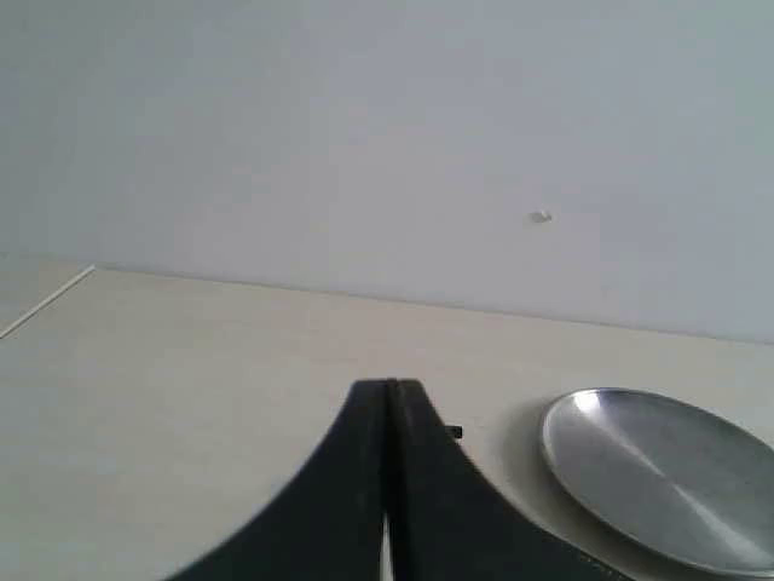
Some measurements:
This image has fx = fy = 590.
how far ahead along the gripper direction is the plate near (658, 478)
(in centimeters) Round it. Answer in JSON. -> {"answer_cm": 27}
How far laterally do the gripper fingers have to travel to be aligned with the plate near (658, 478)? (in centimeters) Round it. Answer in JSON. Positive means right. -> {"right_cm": 21}
